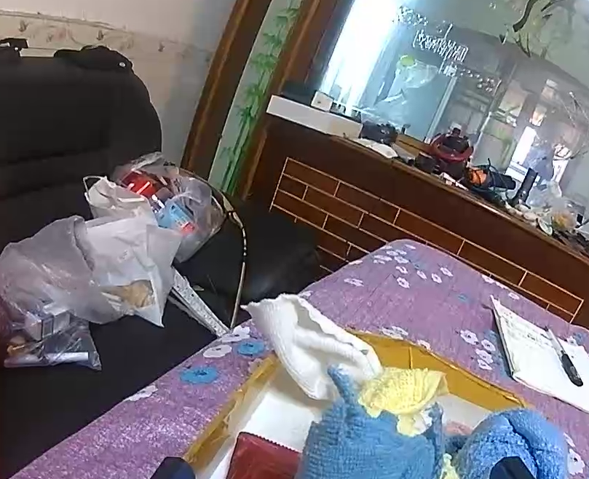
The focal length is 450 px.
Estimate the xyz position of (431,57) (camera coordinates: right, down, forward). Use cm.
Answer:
(42.0, -61.4, 133.9)

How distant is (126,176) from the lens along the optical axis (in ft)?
3.423

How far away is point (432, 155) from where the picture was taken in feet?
4.185

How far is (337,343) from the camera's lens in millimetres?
235

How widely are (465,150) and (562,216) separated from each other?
34.5 cm

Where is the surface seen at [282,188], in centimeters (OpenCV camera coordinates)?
(-3.8, -16.2, 140.6)

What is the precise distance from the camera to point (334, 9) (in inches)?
53.62

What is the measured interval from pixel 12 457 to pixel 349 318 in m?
0.495

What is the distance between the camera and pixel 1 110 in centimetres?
82.0

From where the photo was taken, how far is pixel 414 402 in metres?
0.179

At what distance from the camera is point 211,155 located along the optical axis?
1.640 m

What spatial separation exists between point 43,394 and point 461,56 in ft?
4.631

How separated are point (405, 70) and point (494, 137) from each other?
0.366m

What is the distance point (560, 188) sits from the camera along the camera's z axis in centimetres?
119.5

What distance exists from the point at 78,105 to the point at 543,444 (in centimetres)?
117.8

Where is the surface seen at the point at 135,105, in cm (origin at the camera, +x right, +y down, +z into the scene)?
(-45.7, -40.2, 120.6)

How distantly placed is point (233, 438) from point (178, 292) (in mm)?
845

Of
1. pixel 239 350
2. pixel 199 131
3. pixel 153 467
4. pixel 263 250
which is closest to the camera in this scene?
pixel 153 467

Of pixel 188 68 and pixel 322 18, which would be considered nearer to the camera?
pixel 322 18

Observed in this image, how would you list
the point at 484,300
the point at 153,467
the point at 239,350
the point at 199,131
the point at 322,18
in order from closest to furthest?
the point at 153,467 < the point at 239,350 < the point at 484,300 < the point at 322,18 < the point at 199,131

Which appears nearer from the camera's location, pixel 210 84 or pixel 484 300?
pixel 484 300

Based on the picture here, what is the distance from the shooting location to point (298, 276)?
1196mm
